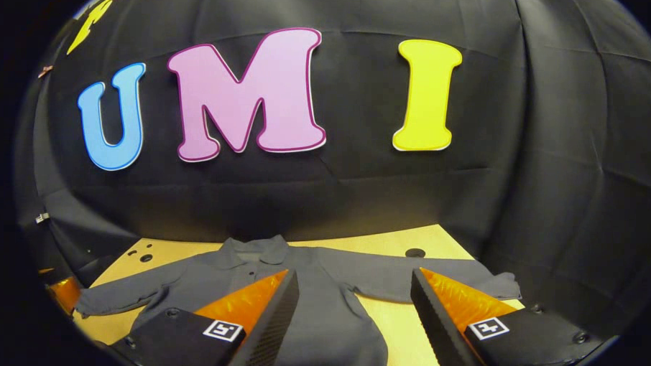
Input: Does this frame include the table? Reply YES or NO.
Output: YES
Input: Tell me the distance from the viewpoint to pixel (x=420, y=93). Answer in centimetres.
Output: ~47.3 cm
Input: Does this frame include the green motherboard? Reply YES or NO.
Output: NO
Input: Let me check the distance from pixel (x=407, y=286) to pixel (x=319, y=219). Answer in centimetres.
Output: ~30.8 cm
